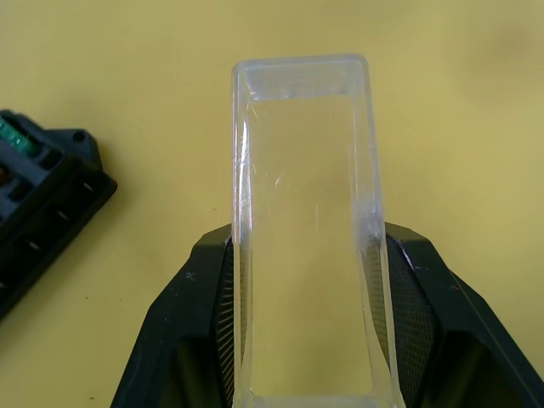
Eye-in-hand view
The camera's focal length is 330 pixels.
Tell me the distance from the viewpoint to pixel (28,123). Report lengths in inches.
The camera is 5.1 in from pixel (28,123).
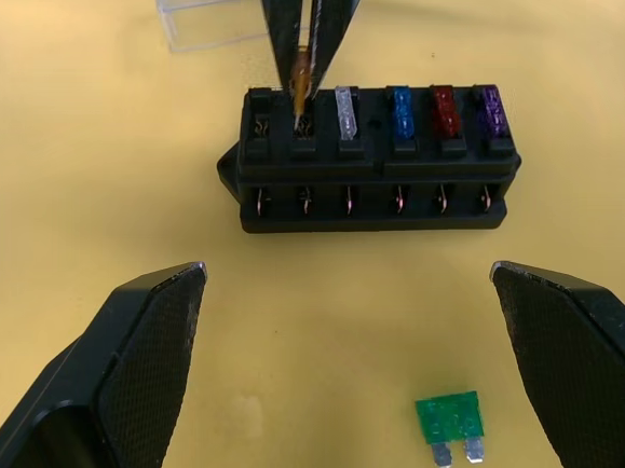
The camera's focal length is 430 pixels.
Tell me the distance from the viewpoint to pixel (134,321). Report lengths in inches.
The camera is 2.6 in from pixel (134,321).
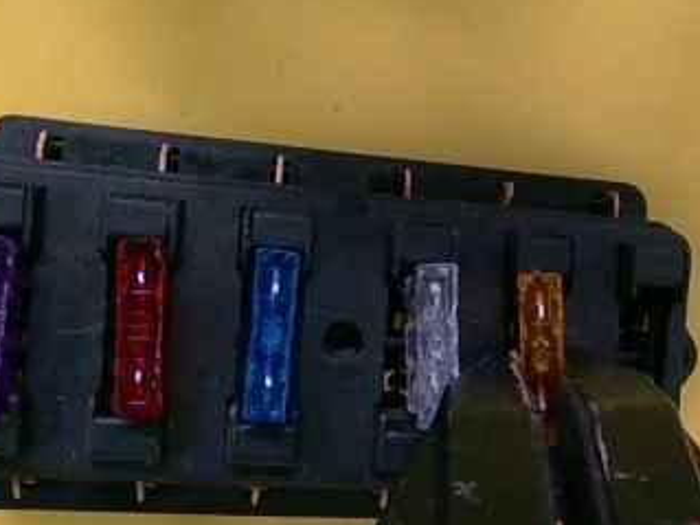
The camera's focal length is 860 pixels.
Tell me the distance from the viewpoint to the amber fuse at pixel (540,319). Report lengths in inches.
The camera is 3.9 in from the amber fuse at pixel (540,319).
